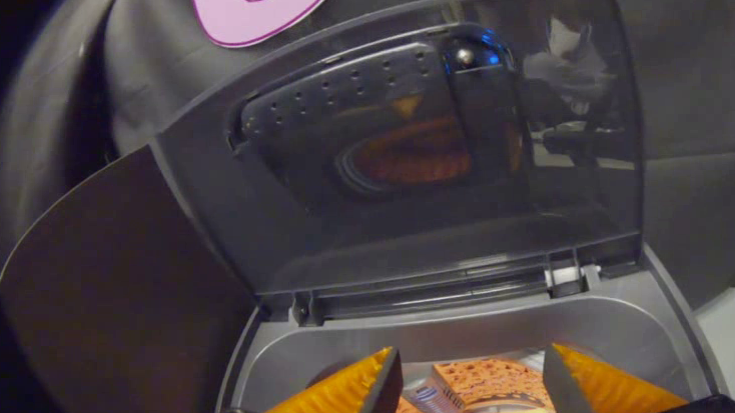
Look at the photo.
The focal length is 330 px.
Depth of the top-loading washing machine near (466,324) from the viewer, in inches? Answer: 8.8 inches
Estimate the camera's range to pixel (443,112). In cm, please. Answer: 18.3 centimeters
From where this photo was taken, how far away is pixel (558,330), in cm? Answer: 19.4 centimeters
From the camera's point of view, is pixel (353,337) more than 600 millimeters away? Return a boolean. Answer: false
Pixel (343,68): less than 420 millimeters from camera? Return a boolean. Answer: true
